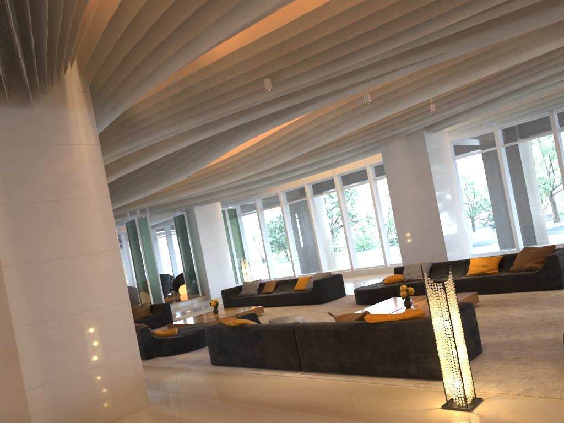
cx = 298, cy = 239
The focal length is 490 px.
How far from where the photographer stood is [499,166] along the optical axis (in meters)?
13.1

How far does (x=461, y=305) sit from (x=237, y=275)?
49.9 feet

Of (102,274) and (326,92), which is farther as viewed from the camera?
(326,92)

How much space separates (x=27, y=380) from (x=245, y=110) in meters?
4.60

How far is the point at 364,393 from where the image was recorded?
475 centimetres

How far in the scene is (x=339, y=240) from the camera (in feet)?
56.0

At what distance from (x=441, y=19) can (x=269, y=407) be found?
14.4 feet

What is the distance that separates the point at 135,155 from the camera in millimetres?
9060

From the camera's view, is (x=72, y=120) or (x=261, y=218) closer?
(x=72, y=120)

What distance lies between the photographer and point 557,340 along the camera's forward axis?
5.23 metres

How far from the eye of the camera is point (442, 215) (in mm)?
11641

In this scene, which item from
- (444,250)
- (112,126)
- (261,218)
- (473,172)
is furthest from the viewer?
(261,218)

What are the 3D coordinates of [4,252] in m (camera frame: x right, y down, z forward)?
(-2.94, 0.13, 4.88)

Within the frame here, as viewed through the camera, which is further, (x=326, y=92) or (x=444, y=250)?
(x=444, y=250)

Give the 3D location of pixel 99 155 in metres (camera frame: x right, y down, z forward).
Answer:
(-2.34, -0.99, 5.72)

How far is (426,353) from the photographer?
15.4 feet

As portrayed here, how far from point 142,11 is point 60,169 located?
6.52ft

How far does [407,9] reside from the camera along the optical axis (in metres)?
5.00

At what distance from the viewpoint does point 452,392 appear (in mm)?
3980

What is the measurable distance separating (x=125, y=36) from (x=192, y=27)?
35.1 inches

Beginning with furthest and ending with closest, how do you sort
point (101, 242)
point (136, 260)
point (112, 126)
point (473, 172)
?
1. point (136, 260)
2. point (473, 172)
3. point (112, 126)
4. point (101, 242)

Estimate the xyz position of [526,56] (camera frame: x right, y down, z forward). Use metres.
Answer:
(3.26, -2.62, 6.98)

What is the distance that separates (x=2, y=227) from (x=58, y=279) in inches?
29.7
